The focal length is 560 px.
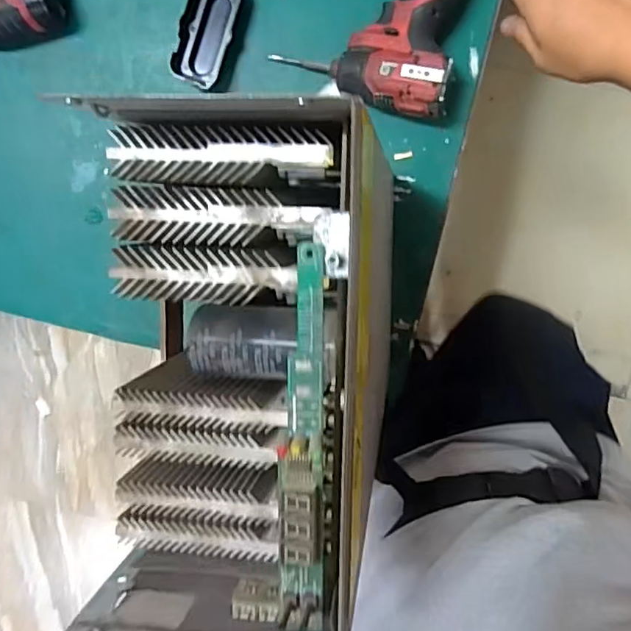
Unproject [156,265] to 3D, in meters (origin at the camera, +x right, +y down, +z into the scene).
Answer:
(-0.071, -0.023, 0.262)

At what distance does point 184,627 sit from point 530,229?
131.5 cm

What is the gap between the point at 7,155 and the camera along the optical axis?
663 millimetres

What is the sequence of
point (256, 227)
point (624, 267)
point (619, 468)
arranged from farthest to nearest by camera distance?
point (624, 267) > point (619, 468) > point (256, 227)

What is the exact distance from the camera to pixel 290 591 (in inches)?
9.25

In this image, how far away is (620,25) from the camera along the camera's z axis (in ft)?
1.084

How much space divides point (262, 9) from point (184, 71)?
0.105 m

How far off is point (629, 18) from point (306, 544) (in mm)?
353

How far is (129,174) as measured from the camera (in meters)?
0.256

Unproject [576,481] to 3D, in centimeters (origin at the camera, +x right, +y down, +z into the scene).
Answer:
(19.5, 12.2, 41.2)

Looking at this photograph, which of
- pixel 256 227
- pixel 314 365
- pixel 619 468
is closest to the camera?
pixel 314 365

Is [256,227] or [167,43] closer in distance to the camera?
[256,227]

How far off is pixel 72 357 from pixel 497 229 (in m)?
1.163

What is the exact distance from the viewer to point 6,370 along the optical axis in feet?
5.177

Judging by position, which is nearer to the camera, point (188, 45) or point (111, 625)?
point (111, 625)

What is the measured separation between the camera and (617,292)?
1.365 meters

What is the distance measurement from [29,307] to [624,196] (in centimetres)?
129.5

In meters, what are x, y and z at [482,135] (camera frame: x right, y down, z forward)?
(0.413, -0.442, 1.327)

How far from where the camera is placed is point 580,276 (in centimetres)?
136.6

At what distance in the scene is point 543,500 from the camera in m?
0.392

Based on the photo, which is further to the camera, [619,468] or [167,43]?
[167,43]

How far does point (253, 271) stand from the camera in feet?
0.827

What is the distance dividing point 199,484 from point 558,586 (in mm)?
195
